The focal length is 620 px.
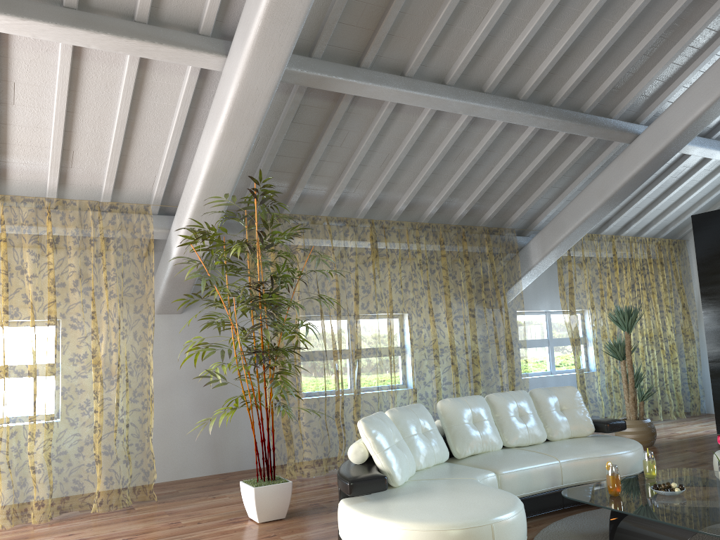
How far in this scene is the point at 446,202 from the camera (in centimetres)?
705

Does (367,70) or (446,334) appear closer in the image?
(367,70)

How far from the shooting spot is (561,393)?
519 cm

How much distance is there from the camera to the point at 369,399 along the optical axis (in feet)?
36.2

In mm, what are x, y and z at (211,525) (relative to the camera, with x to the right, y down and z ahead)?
(-1060, 1830, 4465)

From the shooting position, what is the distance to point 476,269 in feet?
41.4

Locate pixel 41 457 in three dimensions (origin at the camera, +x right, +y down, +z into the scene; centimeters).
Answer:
(-545, 321, 1067)

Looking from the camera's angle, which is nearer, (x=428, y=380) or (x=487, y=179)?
(x=487, y=179)

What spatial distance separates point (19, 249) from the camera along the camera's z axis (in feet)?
38.4

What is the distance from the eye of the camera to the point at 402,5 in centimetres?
466

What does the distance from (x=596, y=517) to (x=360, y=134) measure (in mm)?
3641

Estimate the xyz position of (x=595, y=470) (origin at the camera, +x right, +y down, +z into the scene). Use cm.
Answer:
(168, 143, 445)

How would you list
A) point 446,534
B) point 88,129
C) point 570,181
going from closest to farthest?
point 446,534 < point 88,129 < point 570,181

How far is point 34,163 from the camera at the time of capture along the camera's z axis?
4.98 meters

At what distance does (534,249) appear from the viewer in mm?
7690

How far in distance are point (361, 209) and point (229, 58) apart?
106 inches

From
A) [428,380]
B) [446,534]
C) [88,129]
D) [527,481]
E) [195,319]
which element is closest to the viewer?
[446,534]

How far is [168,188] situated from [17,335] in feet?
25.0

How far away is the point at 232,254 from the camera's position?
472 cm

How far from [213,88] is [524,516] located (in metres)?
3.71

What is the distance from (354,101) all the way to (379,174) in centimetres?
109

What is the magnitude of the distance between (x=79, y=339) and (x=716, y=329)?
10.1m

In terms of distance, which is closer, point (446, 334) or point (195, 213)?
point (195, 213)
